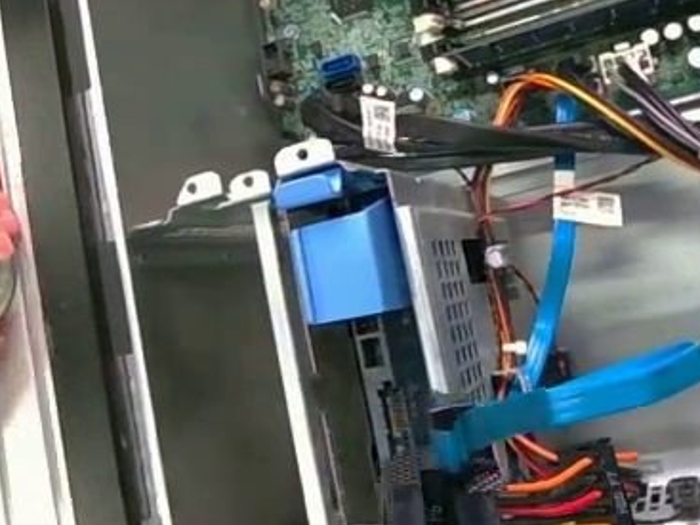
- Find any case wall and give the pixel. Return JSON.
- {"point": [128, 21]}
